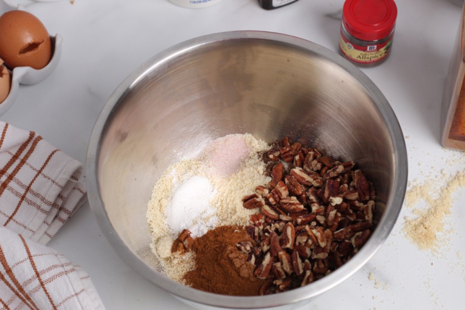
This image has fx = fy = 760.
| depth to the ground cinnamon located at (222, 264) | 53 cm |
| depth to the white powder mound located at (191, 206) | 57 cm |
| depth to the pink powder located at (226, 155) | 59 cm |
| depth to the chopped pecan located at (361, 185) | 54 cm |
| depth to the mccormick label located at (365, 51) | 60 cm |
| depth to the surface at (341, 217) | 54 cm |
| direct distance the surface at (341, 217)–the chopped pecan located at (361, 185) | 3 cm |
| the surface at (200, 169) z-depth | 59 cm |
